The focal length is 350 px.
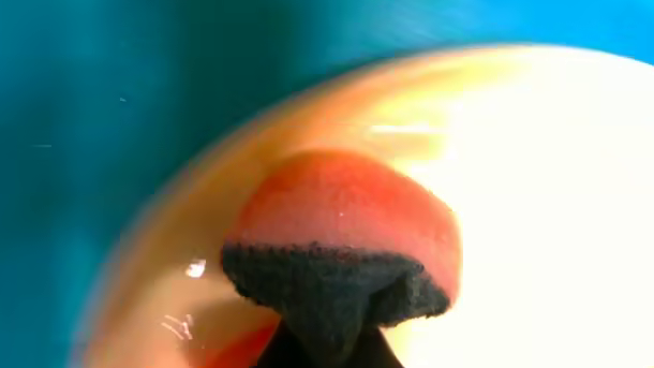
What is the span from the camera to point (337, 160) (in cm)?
8.7

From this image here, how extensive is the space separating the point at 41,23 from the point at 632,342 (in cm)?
18.9

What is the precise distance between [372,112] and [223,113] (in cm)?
3.6

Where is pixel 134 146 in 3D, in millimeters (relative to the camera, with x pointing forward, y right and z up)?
(82, -45, 9)

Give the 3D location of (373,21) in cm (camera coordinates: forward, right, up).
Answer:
(7.7, 1.0, 3.6)

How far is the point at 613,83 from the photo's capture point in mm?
87

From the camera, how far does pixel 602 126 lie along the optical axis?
0.297 ft

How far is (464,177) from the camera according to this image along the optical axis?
0.092 m

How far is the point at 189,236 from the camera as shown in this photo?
0.092m

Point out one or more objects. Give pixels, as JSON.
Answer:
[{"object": "sponge", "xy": [347, 212]}]

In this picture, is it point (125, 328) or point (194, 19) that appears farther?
point (125, 328)

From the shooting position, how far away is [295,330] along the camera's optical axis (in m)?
0.067

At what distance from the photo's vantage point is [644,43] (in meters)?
0.085

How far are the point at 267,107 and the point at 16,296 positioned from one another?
0.083 m

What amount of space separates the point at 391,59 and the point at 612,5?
0.173ft

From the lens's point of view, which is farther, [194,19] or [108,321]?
[108,321]

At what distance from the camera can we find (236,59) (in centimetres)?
7.7
